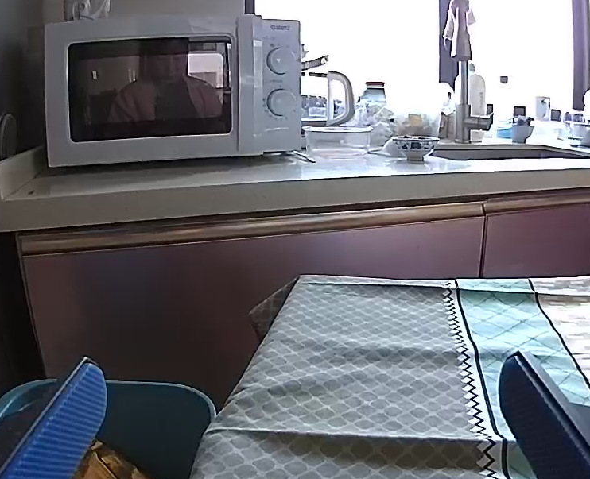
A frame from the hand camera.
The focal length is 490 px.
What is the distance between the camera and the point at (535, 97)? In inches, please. around 57.1 inches
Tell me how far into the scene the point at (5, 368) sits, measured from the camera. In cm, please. around 55.9 centimetres
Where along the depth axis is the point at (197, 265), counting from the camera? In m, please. around 0.654 metres
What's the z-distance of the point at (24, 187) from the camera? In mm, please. around 628 millimetres
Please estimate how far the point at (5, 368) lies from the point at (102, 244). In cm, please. around 22.3 centimetres
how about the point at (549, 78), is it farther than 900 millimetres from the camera yes
